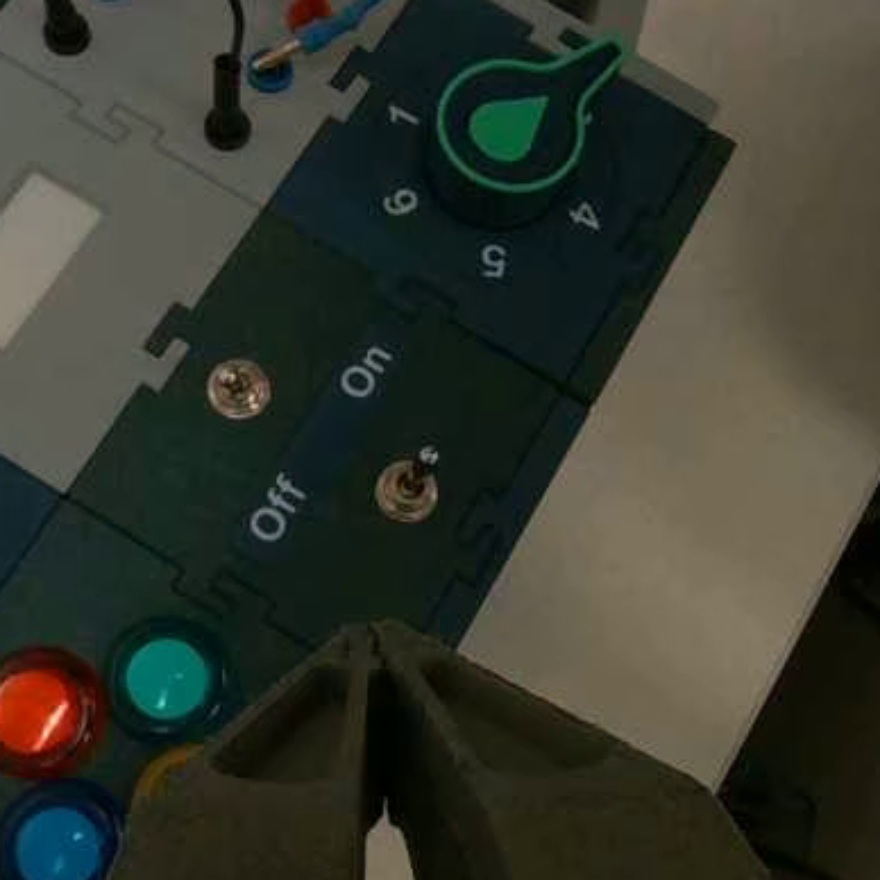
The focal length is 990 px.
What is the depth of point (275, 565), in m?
0.264
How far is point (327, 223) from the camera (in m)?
0.286
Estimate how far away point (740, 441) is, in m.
0.376
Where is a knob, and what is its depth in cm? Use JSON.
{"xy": [515, 103], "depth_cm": 27.4}
